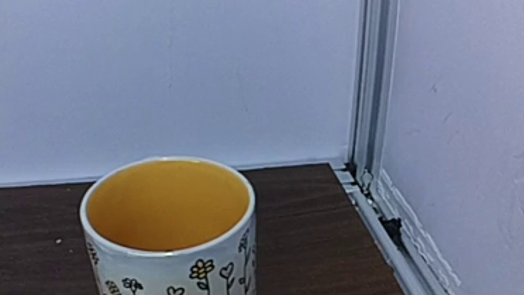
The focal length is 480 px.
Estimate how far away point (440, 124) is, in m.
0.40
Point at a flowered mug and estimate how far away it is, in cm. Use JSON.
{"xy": [169, 222], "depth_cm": 27.6}
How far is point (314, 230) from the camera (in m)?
0.41
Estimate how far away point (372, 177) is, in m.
0.53
